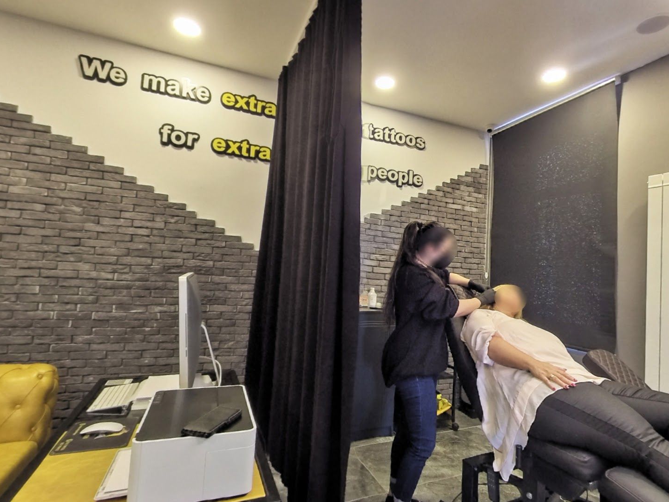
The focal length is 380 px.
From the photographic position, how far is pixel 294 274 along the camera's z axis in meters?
2.14

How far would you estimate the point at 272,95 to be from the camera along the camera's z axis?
3490 mm

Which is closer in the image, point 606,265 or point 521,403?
point 521,403

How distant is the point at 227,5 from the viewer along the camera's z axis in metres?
2.56

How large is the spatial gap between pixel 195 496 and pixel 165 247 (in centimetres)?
245

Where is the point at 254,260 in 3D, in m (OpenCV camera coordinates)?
(-0.69, 0.09, 3.38)

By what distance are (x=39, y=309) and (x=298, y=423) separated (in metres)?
2.20

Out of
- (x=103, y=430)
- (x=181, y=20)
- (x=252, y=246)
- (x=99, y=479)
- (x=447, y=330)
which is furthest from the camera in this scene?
(x=252, y=246)

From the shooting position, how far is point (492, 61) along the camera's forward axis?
2912mm

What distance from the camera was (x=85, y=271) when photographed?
2.98 metres

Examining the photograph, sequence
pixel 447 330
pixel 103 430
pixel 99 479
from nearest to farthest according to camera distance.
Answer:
1. pixel 99 479
2. pixel 103 430
3. pixel 447 330

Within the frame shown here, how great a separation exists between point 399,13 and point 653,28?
68.2 inches

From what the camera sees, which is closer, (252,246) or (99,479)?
(99,479)

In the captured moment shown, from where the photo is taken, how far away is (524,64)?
290cm

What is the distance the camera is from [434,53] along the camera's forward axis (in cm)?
287

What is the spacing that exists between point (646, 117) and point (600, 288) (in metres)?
1.41

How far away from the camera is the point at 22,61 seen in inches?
115

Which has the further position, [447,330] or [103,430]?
[447,330]

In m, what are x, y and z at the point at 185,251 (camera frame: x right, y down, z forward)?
(-1.20, 0.00, 3.20)

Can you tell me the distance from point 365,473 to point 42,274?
2690mm

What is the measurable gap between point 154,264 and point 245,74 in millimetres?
1819

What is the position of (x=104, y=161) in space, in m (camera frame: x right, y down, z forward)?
(-1.74, -0.68, 3.06)

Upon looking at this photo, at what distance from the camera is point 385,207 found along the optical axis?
12.7ft
